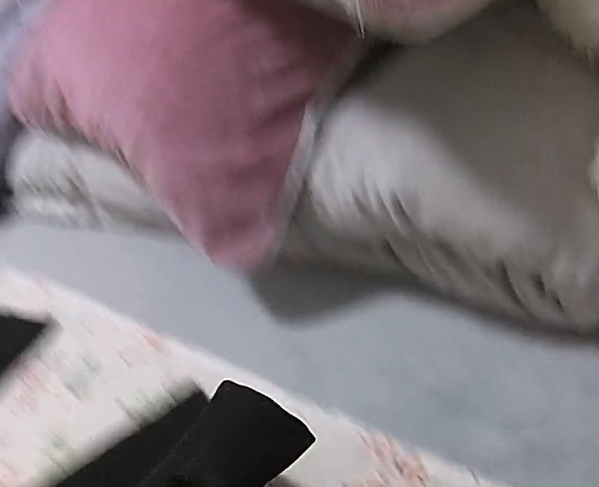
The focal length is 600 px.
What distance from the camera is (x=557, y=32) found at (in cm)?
23.1

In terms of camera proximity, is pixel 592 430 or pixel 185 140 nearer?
pixel 592 430

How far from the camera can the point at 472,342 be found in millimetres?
274

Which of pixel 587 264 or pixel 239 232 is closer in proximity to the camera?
pixel 587 264

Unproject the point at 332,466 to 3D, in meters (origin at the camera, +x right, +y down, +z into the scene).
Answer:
(0.014, 0.090, 0.235)

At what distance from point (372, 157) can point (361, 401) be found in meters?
0.108

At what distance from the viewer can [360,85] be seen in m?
0.290

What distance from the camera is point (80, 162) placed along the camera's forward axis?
52.2 centimetres

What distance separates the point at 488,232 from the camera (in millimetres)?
229

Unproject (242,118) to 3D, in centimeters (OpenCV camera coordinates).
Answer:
(-2.7, -6.3, 29.9)

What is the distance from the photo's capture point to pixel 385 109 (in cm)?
26.8

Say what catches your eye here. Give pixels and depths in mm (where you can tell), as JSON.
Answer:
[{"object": "pants", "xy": [236, 441]}, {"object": "white pillow", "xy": [463, 190], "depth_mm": 233}]

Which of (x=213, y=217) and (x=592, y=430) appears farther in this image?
(x=213, y=217)

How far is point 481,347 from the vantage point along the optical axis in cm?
26.9

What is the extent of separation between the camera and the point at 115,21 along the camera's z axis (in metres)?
0.352

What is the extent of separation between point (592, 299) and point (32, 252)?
580 millimetres

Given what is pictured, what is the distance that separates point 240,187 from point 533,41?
0.516ft

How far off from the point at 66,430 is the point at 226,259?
13.5 cm
